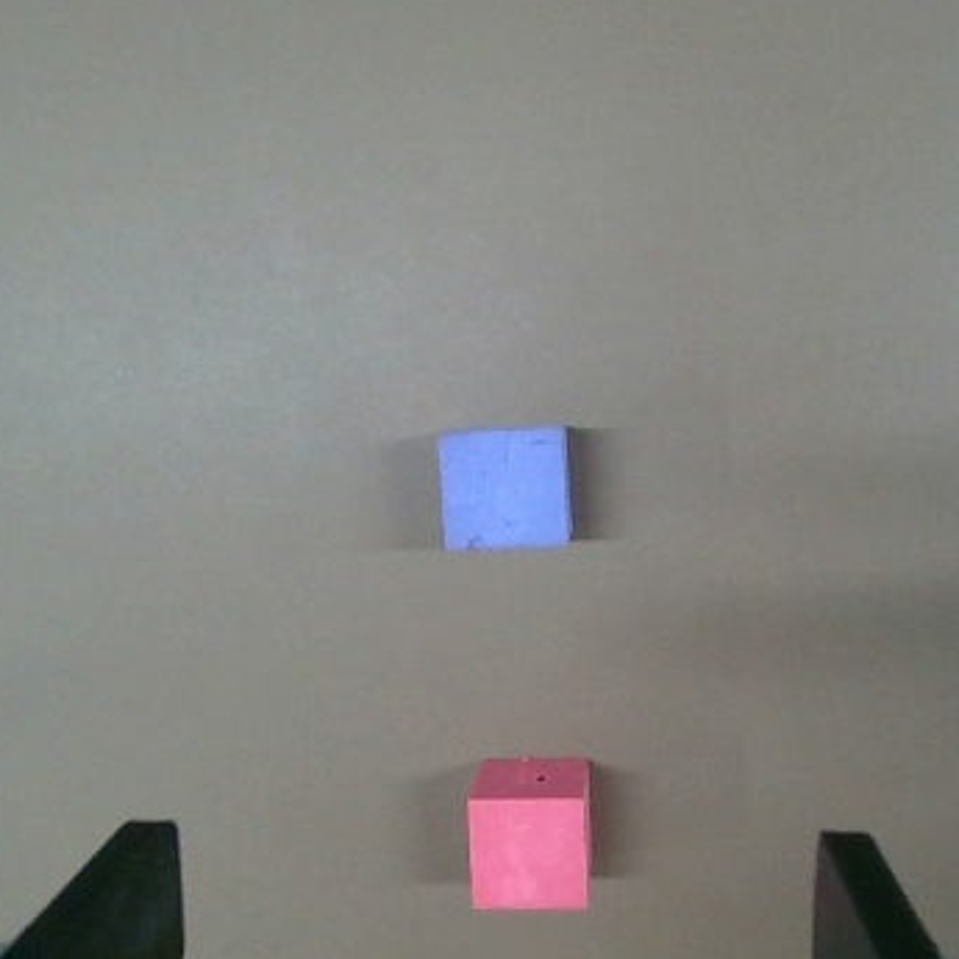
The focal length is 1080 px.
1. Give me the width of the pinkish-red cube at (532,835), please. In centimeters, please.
Maybe 6.4 centimeters.
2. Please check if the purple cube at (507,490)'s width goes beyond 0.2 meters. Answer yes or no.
No.
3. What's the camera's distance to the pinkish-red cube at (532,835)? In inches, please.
21.5 inches or so.
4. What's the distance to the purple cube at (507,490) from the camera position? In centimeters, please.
It's 53.0 centimeters away.
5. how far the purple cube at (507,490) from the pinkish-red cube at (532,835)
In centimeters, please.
They're about 17.6 centimeters apart.
